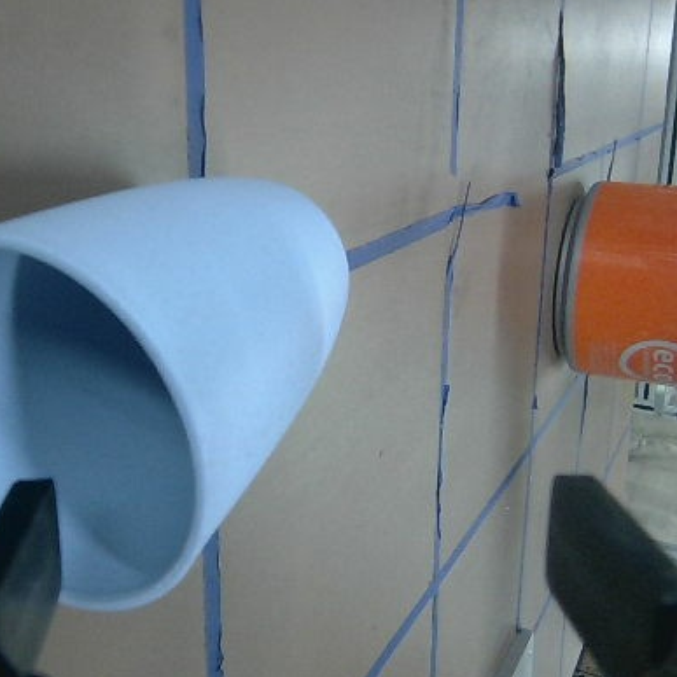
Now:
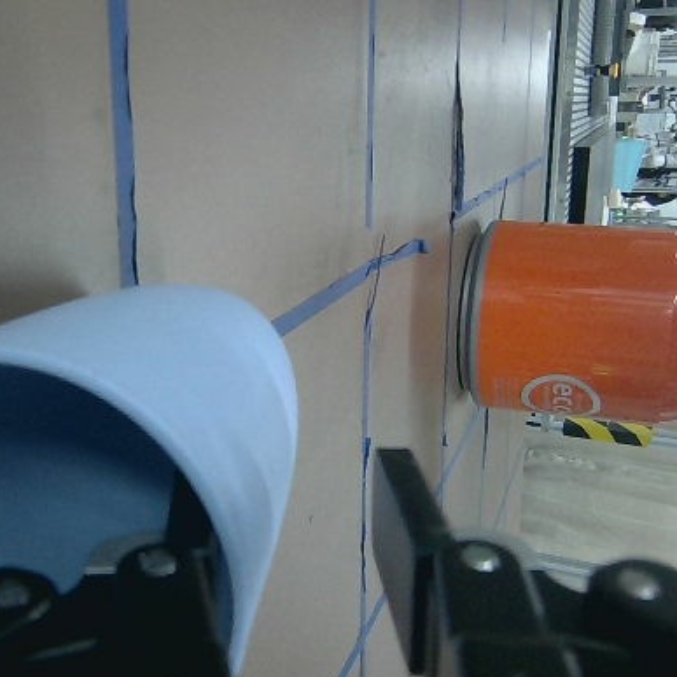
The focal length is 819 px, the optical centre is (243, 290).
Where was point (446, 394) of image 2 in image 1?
[539, 357]
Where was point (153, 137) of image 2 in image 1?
[224, 59]
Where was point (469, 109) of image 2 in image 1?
[574, 64]
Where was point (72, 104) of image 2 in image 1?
[144, 20]
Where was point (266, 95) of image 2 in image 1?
[343, 29]
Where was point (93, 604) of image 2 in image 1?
on the gripper
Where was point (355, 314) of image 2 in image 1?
[436, 259]
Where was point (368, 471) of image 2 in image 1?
[446, 418]
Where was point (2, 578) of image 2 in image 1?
on the gripper
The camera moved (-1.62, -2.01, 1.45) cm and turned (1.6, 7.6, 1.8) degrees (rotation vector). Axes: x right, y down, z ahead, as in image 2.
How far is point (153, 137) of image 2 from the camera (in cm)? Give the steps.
Match in image 1: (224, 59)
Lens distortion: small
Without the rotation = (224, 59) rotated by (-1.6, -7.6, -1.8) degrees = (108, 83)
Parallax in y = 83 - 137 = -54 px
Pixels from centre = 83 - 290 = -207 px
Depth = (focal length * move down - pixels from centre * move ahead) / parallax = (819 * (-2.01) - (-207) * 1.45) / (-54) = (-1646.19 - (-300.15)) / (-54) = -1346.04 / (-54) = 24.9 cm
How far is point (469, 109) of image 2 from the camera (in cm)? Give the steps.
Match in image 1: (574, 64)
Lens distortion: small
Without the rotation = (574, 64) rotated by (-1.6, -7.6, -1.8) degrees = (445, 89)
Parallax in x = 445 - 469 = -24 px
Pixels from centre = 445 - 243 = 202 px
Depth = (focal length * move right - pixels from centre * move ahead) / parallax = (819 * (-1.62) - 202 * 1.45) / (-24) = (-1326.78 - 292.9) / (-24) = -1619.68 / (-24) = 67.5 cm
